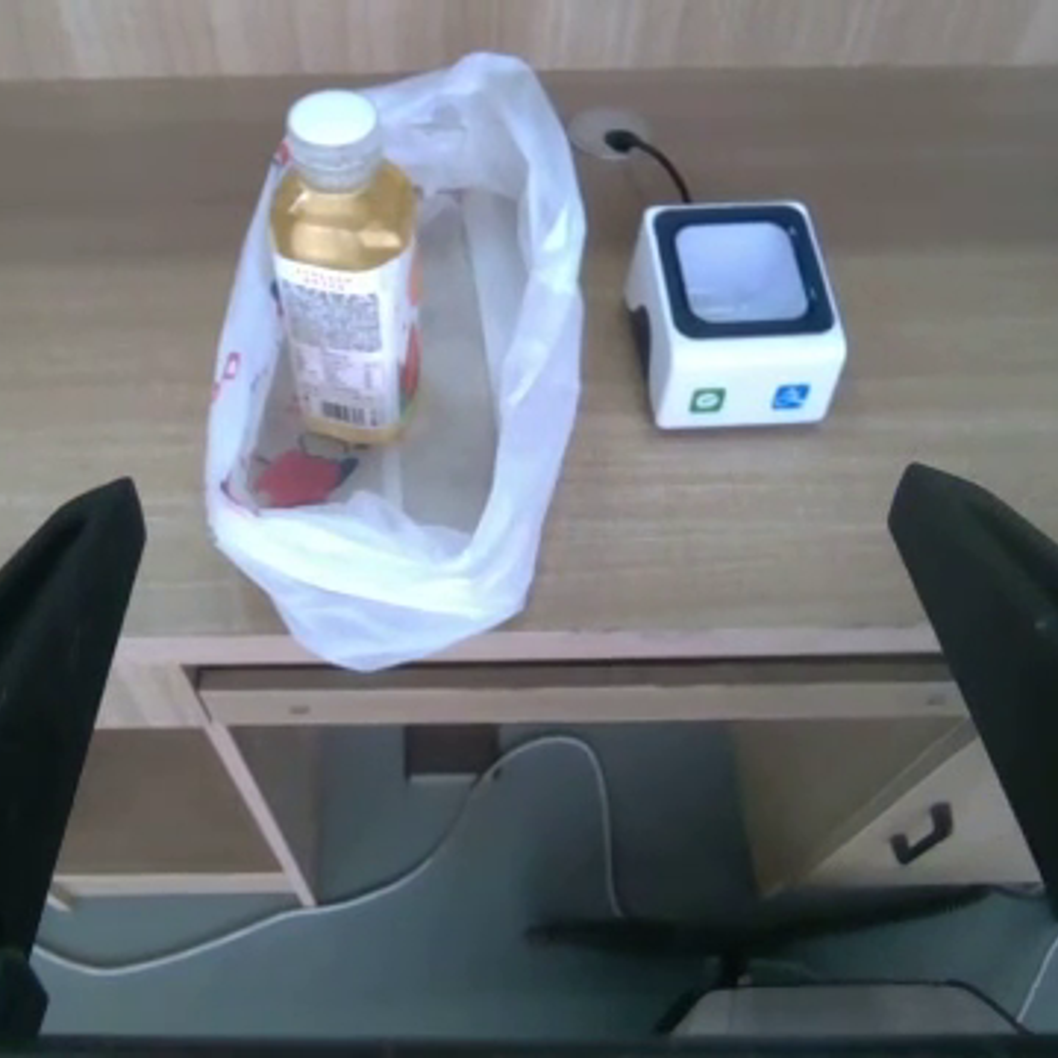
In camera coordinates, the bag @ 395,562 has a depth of 14.6 in.
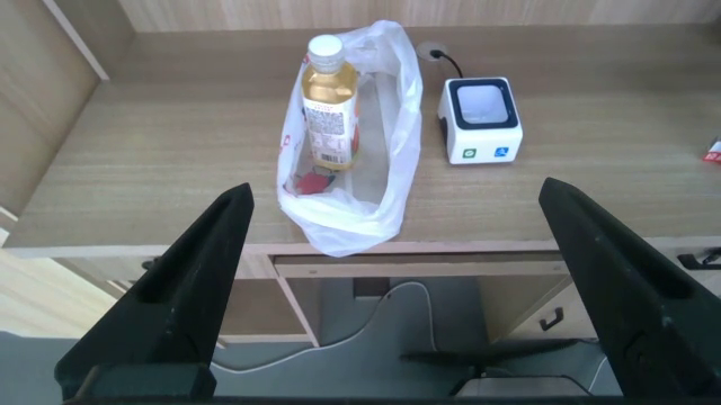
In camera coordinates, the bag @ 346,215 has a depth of 14.6 in.
